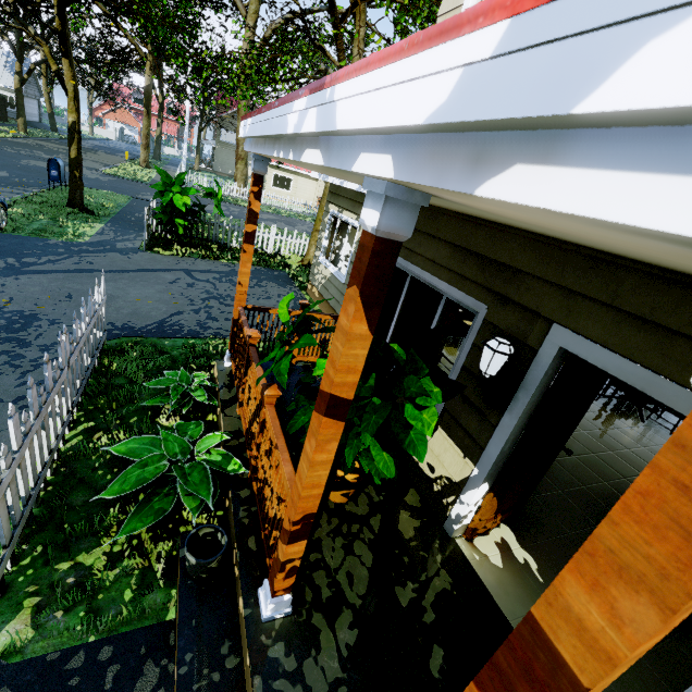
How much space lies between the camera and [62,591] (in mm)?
2609

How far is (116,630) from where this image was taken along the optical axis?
247 centimetres

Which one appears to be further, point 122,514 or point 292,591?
point 122,514

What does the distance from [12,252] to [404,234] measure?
10.2m

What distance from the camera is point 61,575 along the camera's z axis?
2698mm

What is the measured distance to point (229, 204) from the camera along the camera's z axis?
25213 millimetres

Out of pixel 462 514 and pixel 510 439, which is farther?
pixel 462 514

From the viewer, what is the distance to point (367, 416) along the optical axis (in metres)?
2.27

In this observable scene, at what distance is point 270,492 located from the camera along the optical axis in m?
2.71

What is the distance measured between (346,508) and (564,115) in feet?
11.3

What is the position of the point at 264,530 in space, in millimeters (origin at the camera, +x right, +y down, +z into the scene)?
(-638, 1453, 2751)

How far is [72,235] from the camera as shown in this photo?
9906 mm

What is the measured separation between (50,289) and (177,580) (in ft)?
21.4

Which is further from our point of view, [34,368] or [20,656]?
[34,368]

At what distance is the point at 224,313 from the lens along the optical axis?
7.55 m

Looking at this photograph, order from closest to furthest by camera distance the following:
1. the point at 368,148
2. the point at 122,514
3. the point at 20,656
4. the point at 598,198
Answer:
the point at 598,198, the point at 368,148, the point at 20,656, the point at 122,514

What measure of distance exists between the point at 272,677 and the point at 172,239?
11899mm

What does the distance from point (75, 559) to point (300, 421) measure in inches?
82.3

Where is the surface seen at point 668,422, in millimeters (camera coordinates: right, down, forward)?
(6813, 1619, 7335)

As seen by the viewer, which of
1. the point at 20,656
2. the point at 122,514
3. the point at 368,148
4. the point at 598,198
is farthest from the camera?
the point at 122,514

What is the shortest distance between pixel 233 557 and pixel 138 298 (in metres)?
6.23

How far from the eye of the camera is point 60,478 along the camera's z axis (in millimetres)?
3404

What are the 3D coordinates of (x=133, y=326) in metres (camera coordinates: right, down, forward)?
(-3.80, -0.34, 6.23)
